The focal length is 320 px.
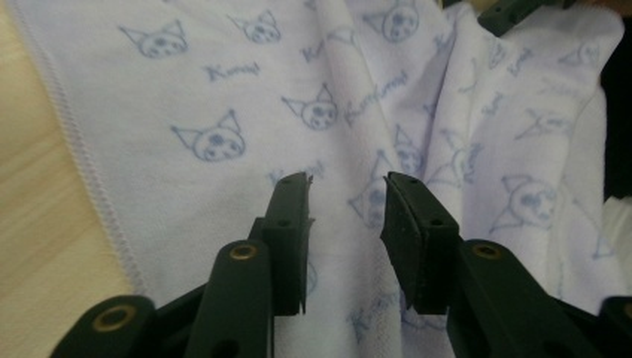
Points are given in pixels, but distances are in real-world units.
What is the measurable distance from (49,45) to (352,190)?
12.6cm

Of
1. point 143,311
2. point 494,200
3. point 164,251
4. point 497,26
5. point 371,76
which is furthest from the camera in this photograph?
point 497,26

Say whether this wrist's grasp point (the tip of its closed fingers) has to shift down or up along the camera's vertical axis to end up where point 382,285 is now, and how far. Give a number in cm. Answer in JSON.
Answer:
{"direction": "down", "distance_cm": 2.6}

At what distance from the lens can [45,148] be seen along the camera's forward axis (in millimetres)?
114

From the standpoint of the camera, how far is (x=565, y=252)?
0.157m

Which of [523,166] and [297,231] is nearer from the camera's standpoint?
[297,231]

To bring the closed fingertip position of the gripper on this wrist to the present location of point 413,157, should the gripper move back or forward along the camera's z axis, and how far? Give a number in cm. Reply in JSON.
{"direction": "forward", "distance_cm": 4.2}

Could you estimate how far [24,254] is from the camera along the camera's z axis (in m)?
0.098

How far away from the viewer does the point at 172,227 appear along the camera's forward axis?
0.095 meters

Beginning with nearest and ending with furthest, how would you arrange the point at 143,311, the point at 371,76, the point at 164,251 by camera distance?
the point at 143,311 < the point at 164,251 < the point at 371,76

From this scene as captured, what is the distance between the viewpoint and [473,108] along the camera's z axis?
17.3 centimetres

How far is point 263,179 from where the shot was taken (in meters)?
0.119

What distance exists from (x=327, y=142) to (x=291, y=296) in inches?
3.07

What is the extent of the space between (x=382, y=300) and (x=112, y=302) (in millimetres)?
71

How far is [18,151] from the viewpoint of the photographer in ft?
0.365

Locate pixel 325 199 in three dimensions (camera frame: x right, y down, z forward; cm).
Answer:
(0.4, 0.8, 12.5)

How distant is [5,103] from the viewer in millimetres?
118

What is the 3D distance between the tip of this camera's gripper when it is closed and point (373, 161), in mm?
24

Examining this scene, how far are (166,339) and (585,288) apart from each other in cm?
17.3

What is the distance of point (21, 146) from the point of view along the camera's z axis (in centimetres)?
11.2

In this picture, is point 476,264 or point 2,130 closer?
point 476,264

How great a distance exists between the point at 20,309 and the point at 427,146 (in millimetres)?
164

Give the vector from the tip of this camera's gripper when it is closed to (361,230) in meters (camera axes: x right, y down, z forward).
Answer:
(0.007, 0.011, 0.002)

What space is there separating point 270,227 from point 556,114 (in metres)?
0.179

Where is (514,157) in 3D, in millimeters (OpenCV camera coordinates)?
(101, -11, 163)

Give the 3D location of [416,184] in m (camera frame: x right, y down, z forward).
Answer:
(0.029, 0.001, 0.095)

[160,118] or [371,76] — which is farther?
[371,76]
